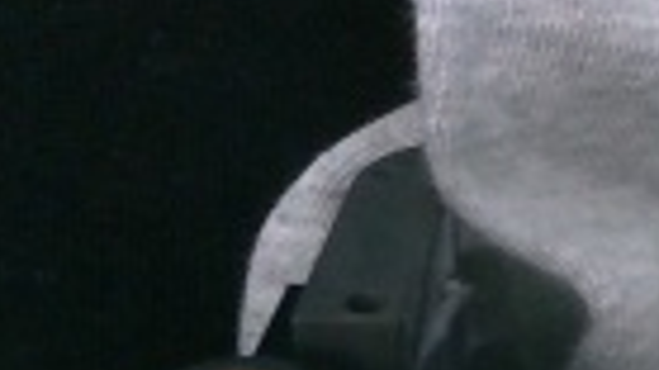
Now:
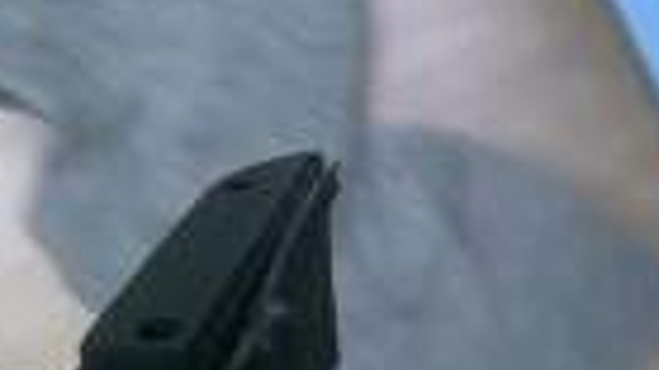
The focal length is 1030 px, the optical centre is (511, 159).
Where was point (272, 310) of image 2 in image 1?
on the gripper
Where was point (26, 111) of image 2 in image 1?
out of view
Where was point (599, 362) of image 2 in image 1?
out of view
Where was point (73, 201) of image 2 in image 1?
out of view
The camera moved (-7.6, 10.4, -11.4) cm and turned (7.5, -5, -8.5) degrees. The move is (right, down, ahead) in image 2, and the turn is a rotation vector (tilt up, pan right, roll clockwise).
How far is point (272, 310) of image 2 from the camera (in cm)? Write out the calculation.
Match in image 1: it moves with the camera, so can't triangulate
Estimated depth ≈ 8.2 cm
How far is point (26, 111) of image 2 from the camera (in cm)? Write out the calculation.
Match in image 1: out of view, so can't triangulate
Estimated depth ≈ 22.9 cm
